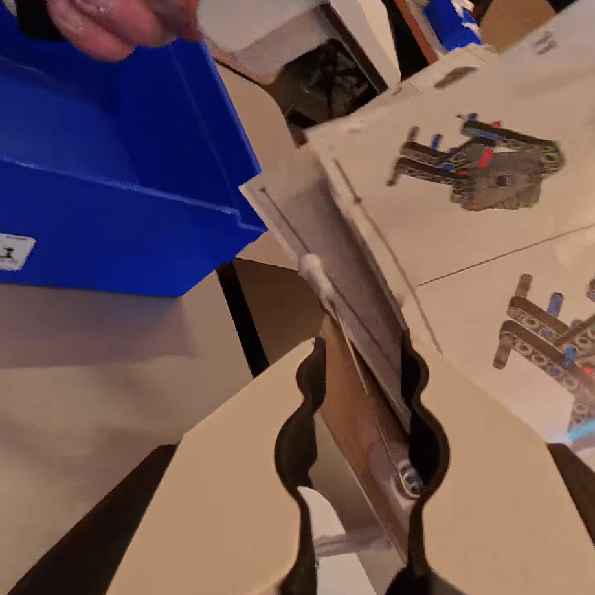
**Question:** Checking: how far is point column 202, row 491 from my camera right now?
**Answer:** 8.1 centimetres

**Question:** Which sits further from the lens, point column 524, row 294 or point column 349, row 547?
**Answer:** Point column 349, row 547

**Question:** Estimate how far from the lens point column 290, row 294 is.
**Answer:** 47.5 centimetres

**Question:** How far does point column 387, row 251 lie from the point of view of this shot?
**Answer:** 19.6 centimetres

**Question:** Distance between point column 349, row 547 and point column 387, row 251 please
**Answer:** 14.4 centimetres

**Question:** Along the viewing direction, how far away is point column 85, row 400?
**Answer:** 30.0 centimetres

**Question:** How far back from the lens is point column 174, row 190?
**Answer:** 40.4 centimetres

